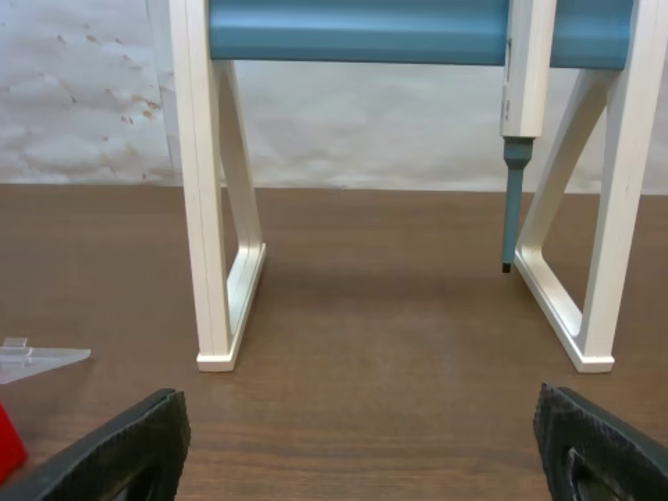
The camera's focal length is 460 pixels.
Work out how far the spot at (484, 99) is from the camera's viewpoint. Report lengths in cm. Roughly 57.3 centimeters.
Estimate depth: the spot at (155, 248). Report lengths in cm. The spot at (155, 248) sits about 49.6 centimeters away.
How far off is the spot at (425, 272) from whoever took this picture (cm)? Roughly 45.5 centimeters.
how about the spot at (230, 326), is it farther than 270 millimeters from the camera yes
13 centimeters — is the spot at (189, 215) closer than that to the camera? no
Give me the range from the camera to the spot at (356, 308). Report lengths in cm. It's about 40.6 centimeters away.
